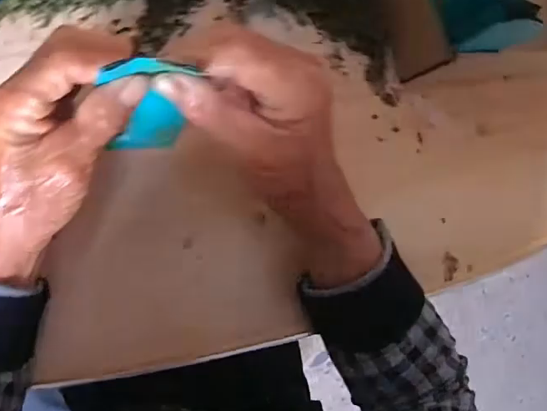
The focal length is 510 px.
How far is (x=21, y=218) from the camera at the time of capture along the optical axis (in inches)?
10.02

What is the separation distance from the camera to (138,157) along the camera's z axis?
37.8cm

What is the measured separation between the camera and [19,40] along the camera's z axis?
1.093 feet

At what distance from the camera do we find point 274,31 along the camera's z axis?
40.0 centimetres

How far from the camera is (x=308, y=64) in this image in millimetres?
268

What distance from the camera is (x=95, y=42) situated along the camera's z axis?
0.248m
